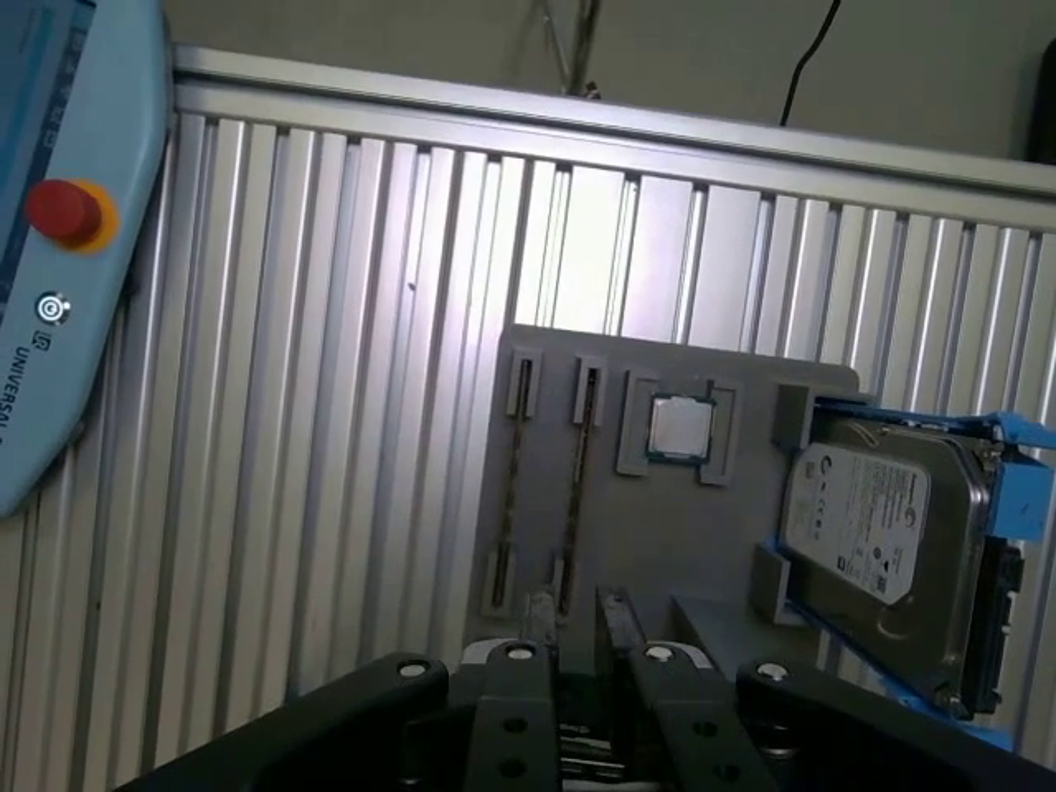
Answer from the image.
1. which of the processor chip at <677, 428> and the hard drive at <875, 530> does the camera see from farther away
The processor chip
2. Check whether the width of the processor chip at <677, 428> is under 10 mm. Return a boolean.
False
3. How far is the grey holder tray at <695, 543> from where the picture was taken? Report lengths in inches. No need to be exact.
15 in
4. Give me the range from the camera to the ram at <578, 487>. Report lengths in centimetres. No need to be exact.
36 cm
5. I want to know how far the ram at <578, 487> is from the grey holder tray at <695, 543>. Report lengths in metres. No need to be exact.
0.08 m
